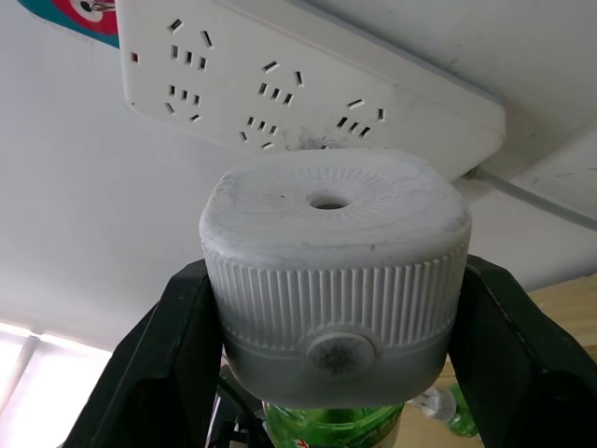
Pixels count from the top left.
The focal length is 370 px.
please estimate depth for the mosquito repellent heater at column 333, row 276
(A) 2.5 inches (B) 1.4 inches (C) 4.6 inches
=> A
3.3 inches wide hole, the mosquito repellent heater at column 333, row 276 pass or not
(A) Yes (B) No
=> A
